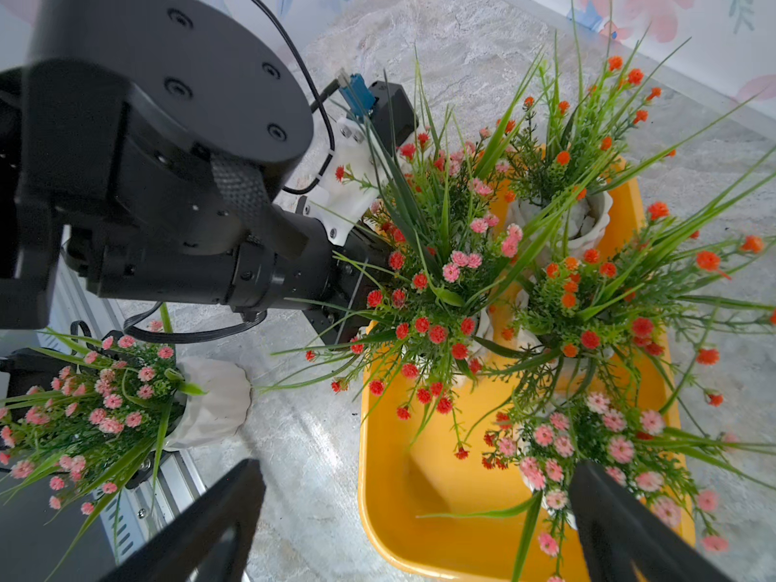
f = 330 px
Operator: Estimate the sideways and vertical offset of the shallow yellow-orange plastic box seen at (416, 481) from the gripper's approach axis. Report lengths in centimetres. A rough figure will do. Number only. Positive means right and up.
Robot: [-1, -23]
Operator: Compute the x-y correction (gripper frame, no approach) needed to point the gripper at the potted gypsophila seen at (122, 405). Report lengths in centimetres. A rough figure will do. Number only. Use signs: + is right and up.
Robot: [-26, -12]
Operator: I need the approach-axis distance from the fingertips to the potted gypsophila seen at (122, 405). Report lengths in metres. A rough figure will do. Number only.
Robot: 0.15
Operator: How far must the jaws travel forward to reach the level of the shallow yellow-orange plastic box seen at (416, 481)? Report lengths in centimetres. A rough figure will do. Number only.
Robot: 16
